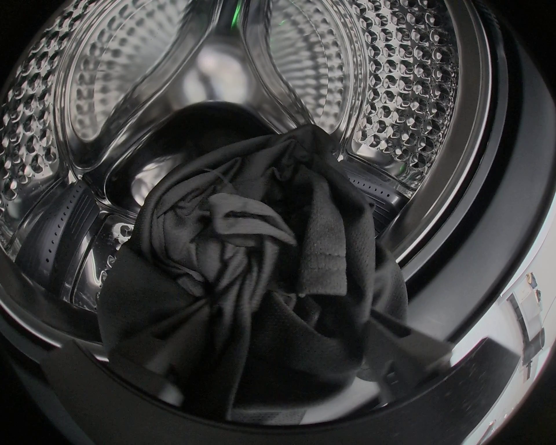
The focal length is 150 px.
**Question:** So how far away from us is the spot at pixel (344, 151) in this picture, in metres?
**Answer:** 0.283 metres.

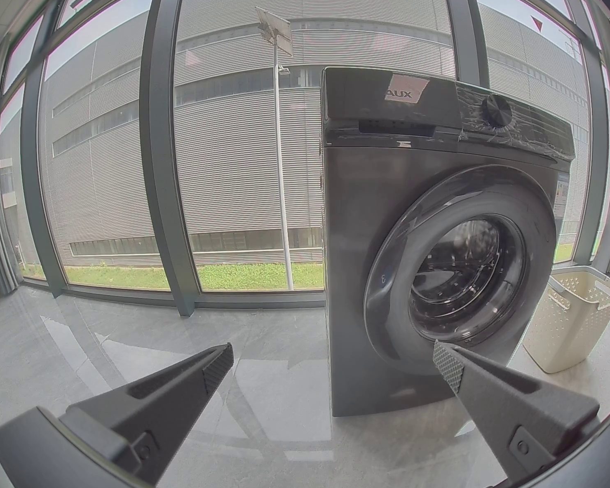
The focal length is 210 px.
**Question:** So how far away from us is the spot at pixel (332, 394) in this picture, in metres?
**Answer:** 0.480 metres.

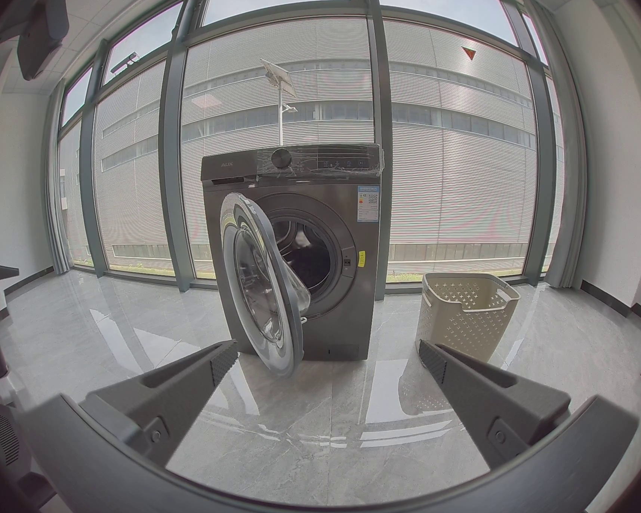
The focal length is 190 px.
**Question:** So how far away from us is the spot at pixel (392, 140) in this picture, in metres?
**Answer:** 0.920 metres.

